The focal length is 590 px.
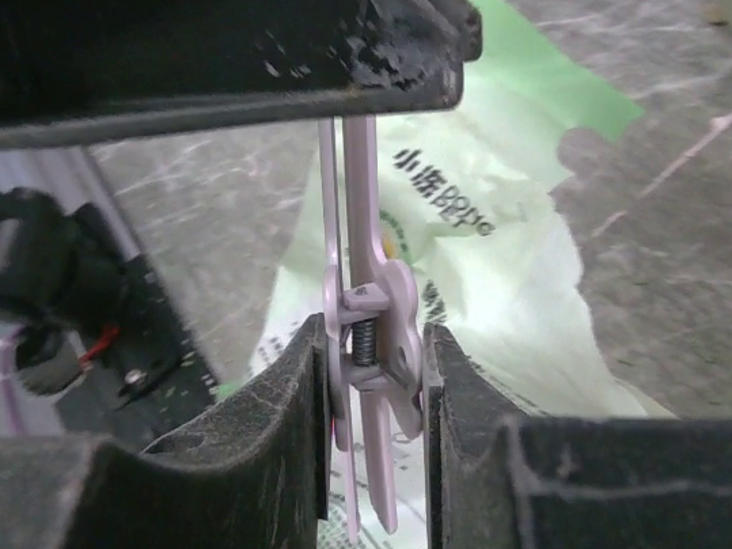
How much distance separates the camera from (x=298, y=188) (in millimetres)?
513

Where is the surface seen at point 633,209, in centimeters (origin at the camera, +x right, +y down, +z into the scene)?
(19.5, -4.7, 41.3)

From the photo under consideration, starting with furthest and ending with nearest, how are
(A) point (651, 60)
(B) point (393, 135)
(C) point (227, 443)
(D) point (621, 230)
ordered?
(A) point (651, 60) → (D) point (621, 230) → (B) point (393, 135) → (C) point (227, 443)

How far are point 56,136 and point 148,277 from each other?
0.454 meters

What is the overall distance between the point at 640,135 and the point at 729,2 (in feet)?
0.349

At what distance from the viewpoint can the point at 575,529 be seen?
3.2 cm

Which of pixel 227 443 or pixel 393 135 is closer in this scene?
pixel 227 443

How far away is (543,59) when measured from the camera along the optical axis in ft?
0.880

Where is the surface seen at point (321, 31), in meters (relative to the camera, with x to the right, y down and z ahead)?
(-0.007, -0.038, 0.092)

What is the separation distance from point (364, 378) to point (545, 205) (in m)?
0.149

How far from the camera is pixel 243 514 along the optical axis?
6.3 cm

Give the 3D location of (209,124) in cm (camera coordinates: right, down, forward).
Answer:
(-2.5, -2.5, 9.8)

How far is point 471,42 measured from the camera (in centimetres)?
9.3

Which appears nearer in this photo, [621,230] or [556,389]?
[556,389]

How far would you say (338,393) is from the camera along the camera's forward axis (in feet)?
0.428

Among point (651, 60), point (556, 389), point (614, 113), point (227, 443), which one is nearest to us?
point (227, 443)

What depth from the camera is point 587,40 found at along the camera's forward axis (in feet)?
1.543

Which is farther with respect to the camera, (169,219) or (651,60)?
(169,219)

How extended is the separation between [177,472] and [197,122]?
67 mm

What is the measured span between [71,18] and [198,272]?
0.439 metres

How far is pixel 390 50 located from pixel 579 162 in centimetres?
38.4

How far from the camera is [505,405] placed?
89mm

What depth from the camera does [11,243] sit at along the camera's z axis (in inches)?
15.87
